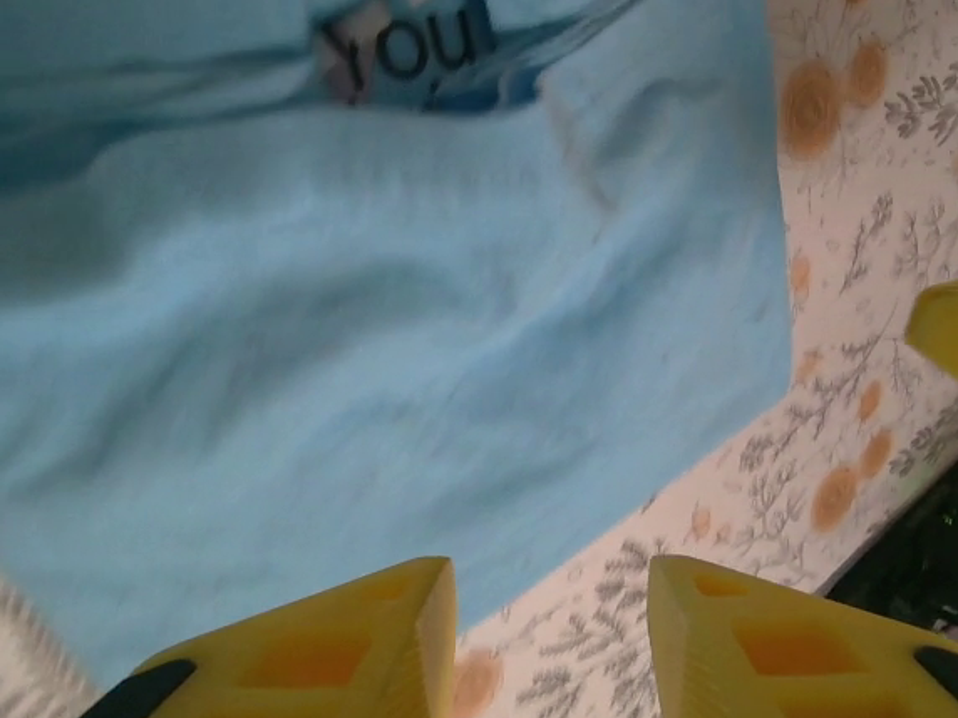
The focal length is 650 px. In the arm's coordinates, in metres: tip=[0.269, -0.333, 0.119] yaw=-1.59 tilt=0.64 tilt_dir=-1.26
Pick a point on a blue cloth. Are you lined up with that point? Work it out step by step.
Blue cloth: at (322, 343)
Where the gripper would land if it went straight down: (341, 406)
Gap right in the image: about -0.005 m
Gap up in the image: about 0.019 m
Image right, in the arm's axes = (cos(yaw), sin(yaw)) = (cos(-1.59), sin(-1.59)) = (-0.019, -1.000)
Image up, in the arm's axes = (-sin(yaw), cos(yaw)) = (1.000, -0.019)
Move = gap right * image right + gap up * image up = -0.005 * (-0.019, -1.000) + 0.019 * (1.000, -0.019) = (0.019, 0.005) m
New position = tip + move = (0.269, -0.333) + (0.019, 0.005) = (0.288, -0.328) m
Length of the move = sqrt(0.019^2 + 0.005^2) = 0.01965 m
Lined up (within 0.02 m)? 0.01965 < 0.02, so yes
